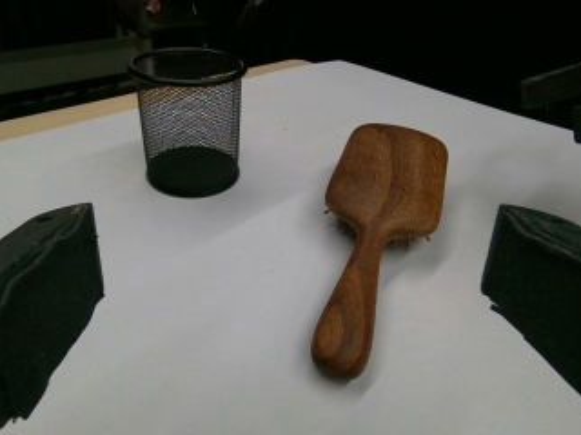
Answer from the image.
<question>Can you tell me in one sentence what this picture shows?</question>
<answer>A brush lies bristles-down on a white surface near an empty black mesh holder, with two dark gripper fingers showing at the sides.</answer>
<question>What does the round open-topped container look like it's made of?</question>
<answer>Black metal mesh</answer>
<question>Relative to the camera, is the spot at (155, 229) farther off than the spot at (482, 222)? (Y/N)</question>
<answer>N</answer>
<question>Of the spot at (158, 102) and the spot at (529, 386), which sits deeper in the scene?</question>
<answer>the spot at (158, 102)</answer>
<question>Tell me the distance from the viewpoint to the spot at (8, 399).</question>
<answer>2.4 inches</answer>
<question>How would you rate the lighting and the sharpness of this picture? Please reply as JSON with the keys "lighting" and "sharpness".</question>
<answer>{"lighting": "dim, with a dark background", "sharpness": "fairly clear but slightly soft and grainy"}</answer>
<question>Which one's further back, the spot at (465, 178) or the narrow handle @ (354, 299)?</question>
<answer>the spot at (465, 178)</answer>
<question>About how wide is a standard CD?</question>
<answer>A standard CD is about 12 centimetres across.</answer>
